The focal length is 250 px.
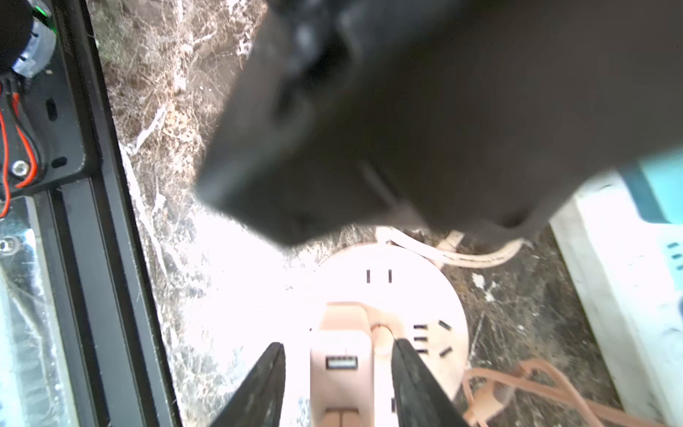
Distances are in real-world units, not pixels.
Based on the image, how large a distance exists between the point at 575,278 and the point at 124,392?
30.8cm

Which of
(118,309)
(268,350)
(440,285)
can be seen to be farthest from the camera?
(118,309)

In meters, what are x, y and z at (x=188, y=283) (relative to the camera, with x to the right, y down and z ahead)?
(-0.106, 0.045, 0.169)

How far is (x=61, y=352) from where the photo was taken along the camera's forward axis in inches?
6.30

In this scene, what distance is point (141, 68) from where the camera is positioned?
180 millimetres

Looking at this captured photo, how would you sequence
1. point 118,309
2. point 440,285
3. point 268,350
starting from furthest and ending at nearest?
point 118,309
point 440,285
point 268,350

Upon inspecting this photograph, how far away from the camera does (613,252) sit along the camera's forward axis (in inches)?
5.75

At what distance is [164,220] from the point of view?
0.17m

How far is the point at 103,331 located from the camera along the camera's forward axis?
0.16 m

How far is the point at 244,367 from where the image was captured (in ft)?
0.54

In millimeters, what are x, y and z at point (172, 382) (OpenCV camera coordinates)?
(-113, 106, 164)

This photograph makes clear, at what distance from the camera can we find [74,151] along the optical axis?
0.540 ft

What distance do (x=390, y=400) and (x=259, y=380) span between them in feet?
0.32

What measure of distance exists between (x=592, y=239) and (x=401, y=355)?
0.486 ft

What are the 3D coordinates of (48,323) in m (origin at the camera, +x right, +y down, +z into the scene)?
(-0.193, 0.068, 0.160)

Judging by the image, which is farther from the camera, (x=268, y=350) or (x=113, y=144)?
(x=113, y=144)

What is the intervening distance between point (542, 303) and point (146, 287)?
275mm

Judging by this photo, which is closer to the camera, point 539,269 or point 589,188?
point 589,188

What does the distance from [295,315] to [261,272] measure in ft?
0.12

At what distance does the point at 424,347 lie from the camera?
0.14 meters

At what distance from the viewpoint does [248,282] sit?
6.67 inches

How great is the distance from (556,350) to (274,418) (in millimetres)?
192

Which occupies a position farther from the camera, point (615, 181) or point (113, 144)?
point (113, 144)
